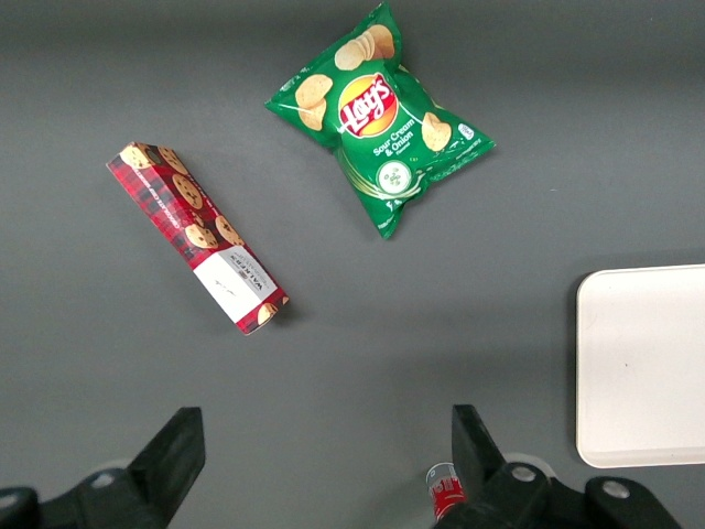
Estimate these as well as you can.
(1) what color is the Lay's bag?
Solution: The Lay's bag is green.
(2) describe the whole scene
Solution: A gray surface holds a bag of chips, a plaid cookie box and a pale tray that runs off the right edge. A red can is partly hidden behind one of the dark gripper fingers at the bottom. The rest of the surface is mostly empty.
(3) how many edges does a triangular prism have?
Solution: Nine edges
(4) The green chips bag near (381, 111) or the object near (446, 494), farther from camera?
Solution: The object near (446, 494)
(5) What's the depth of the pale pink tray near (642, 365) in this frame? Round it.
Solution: 56 cm
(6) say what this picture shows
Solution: A few packaged snacks, a red can and a pale tray sit on a gray surface, with black gripper fingers at the bottom edge.
